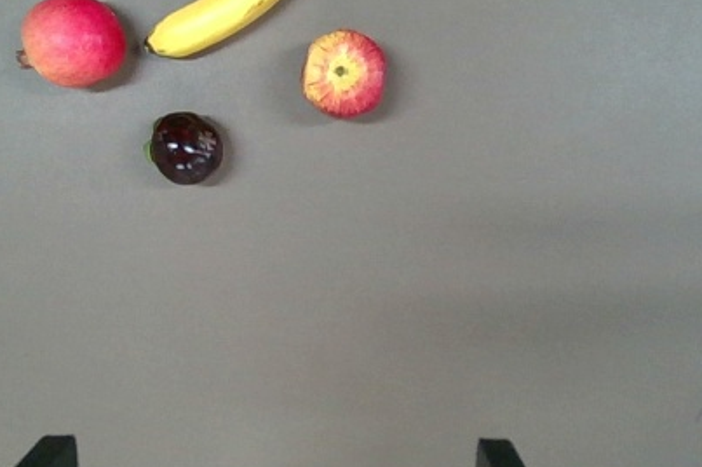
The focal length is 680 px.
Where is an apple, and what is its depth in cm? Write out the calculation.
Location: (345, 63)
Edges: (334, 116), (355, 31)
Size in the image = √((355 - 334)² + (116 - 31)²) = 88 px
Physical size ≈ 6.7 cm
Depth = focal length × physical size / size in the image = 680 × 6.7 / 88 = 51.8 cm
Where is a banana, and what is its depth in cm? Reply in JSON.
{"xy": [237, 2], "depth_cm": 54.7}
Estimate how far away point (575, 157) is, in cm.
58.7
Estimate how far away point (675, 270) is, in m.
0.596
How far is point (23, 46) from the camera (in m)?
0.537
